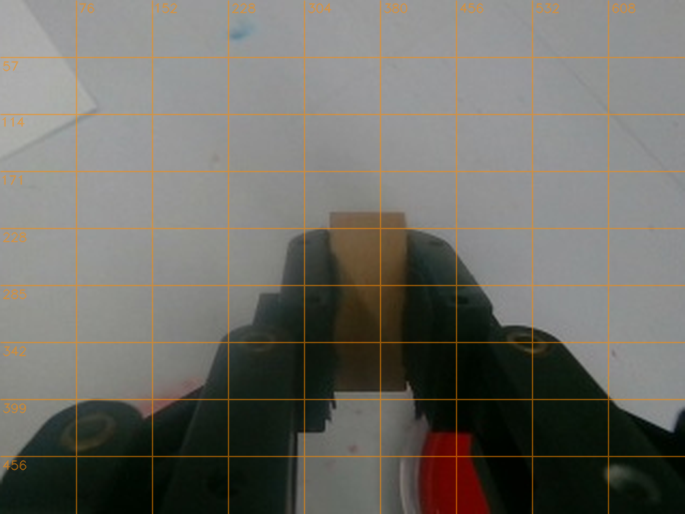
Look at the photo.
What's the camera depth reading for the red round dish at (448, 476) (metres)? Roughly 0.151 m
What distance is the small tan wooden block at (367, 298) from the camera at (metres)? Roughly 0.098 m
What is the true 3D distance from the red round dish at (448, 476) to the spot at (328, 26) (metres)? Roughly 0.186 m
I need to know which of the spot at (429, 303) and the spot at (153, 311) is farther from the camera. The spot at (153, 311)
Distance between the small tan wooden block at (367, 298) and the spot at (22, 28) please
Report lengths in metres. Roughly 0.181 m
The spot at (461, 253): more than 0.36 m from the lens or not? No
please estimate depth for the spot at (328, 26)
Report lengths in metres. Roughly 0.205 m
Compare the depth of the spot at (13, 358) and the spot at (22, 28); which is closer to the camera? The spot at (13, 358)
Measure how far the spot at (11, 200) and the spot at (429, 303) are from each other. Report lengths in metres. Roughly 0.156 m
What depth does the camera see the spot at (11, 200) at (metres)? Roughly 0.159 m
